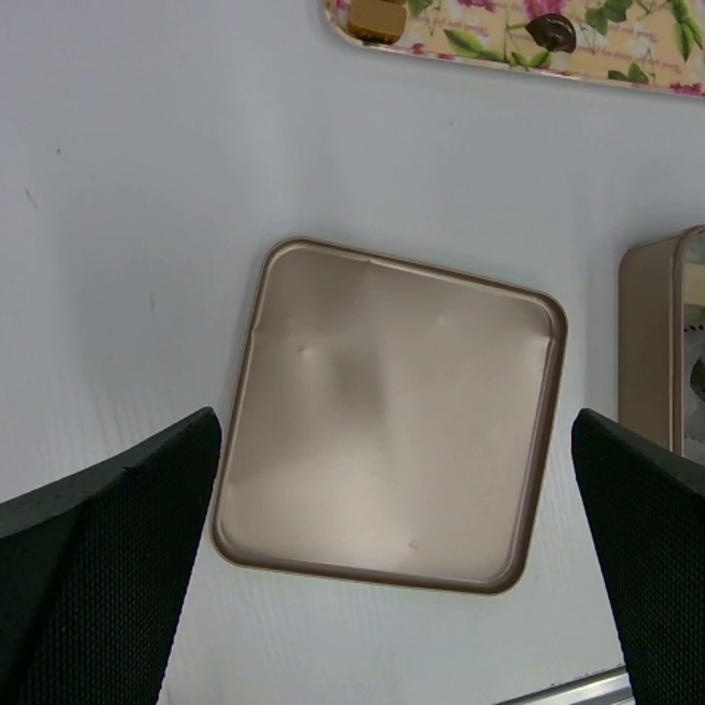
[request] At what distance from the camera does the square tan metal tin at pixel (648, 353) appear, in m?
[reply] 0.345 m
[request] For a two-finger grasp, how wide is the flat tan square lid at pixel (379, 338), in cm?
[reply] 19.0 cm
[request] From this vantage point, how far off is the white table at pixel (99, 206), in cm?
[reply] 30.7 cm
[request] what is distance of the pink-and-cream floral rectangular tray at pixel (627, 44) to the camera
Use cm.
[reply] 37.0 cm
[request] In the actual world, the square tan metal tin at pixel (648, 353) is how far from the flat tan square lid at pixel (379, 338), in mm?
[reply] 161 mm
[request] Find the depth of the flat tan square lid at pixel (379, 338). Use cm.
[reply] 34.0 cm
